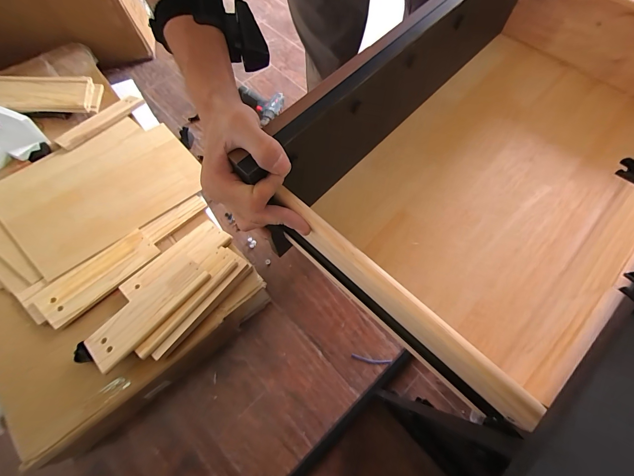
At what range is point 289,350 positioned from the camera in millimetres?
814

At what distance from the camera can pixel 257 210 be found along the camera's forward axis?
263 millimetres

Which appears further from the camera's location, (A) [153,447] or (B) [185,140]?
(B) [185,140]

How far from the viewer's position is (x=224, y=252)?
79.4cm

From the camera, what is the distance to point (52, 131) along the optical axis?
94.6cm

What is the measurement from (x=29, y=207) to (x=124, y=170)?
9.94 inches

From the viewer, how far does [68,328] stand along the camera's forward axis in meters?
0.727

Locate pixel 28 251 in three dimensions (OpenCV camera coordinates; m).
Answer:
(-0.738, 0.035, 0.754)

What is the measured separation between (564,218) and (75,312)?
100.6cm

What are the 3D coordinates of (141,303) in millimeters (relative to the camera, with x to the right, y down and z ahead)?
(-423, 157, 709)

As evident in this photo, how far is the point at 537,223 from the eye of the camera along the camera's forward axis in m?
0.380

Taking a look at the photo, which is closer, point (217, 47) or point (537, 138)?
point (217, 47)

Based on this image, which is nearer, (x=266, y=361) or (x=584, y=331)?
(x=584, y=331)

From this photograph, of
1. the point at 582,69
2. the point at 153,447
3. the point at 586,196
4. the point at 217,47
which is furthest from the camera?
the point at 153,447

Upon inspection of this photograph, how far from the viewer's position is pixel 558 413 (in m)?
0.167

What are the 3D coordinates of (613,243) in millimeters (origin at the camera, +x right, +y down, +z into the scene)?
(301, 6, 299)

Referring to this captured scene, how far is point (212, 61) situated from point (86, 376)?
74.6 cm

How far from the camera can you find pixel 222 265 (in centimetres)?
75.9

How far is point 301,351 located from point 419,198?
1.919 feet

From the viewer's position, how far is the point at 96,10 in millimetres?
1035

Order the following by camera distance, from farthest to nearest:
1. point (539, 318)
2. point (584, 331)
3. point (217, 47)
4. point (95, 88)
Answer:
point (95, 88)
point (539, 318)
point (217, 47)
point (584, 331)

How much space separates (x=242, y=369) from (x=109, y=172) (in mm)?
714

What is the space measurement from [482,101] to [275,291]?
2.228 feet
